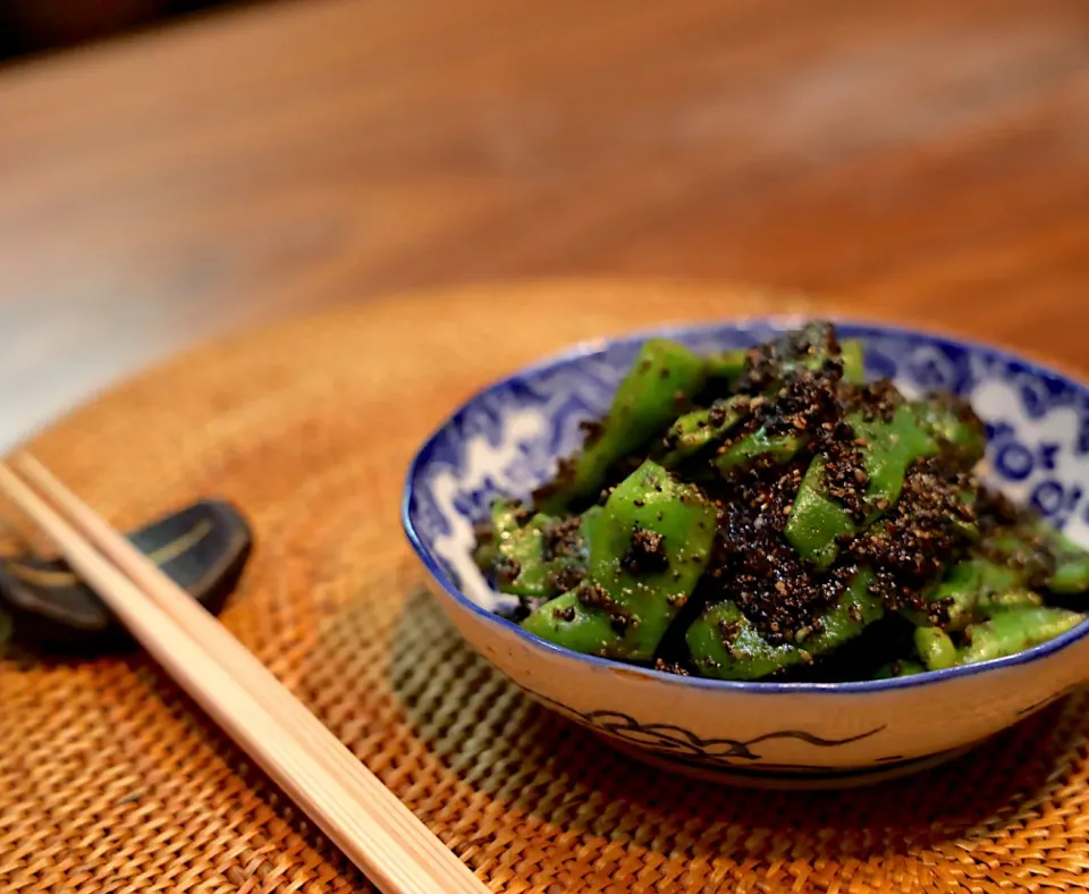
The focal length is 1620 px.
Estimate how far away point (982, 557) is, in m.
0.30
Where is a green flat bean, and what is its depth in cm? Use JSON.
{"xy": [633, 570], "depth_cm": 28.4}
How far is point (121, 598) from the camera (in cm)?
34.1
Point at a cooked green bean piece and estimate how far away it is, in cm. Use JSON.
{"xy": [761, 659], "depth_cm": 27.6}
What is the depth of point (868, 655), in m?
0.29
